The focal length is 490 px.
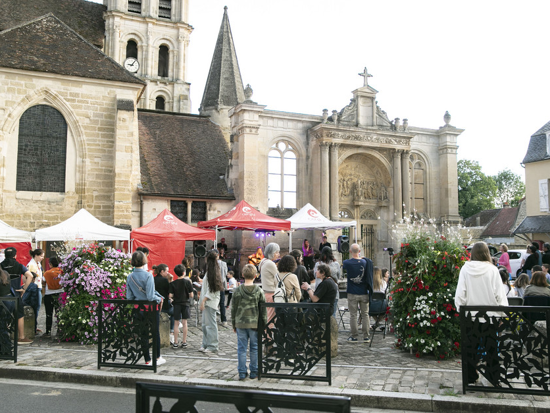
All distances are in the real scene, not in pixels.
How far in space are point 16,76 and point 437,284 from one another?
16.6 m

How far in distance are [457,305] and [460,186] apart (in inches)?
1860

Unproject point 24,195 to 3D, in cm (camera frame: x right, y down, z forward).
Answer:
(-903, -40, 1781)

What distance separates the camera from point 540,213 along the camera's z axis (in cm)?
2600

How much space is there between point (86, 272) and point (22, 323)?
55.9 inches

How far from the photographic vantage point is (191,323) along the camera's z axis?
1112 centimetres

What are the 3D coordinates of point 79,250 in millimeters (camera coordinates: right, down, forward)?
(-3584, 810, 9067)

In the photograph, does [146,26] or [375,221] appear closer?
[375,221]

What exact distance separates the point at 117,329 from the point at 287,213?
15680 millimetres

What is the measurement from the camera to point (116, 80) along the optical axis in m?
18.8

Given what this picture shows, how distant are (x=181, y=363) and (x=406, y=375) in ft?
10.4

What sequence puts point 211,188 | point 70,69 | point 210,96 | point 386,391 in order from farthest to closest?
1. point 210,96
2. point 211,188
3. point 70,69
4. point 386,391

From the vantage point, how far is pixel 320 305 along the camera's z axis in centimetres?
599

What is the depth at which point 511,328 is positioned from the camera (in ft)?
18.1

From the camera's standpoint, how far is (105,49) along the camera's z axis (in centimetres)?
3172

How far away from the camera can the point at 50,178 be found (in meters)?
18.2

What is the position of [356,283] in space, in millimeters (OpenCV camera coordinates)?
(1430, 1354, 8678)

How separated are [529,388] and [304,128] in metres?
18.0

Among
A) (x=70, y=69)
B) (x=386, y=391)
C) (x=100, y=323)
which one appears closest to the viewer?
(x=386, y=391)

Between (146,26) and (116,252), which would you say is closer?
(116,252)

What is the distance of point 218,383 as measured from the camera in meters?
6.13

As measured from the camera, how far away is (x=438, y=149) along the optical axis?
25.6 meters
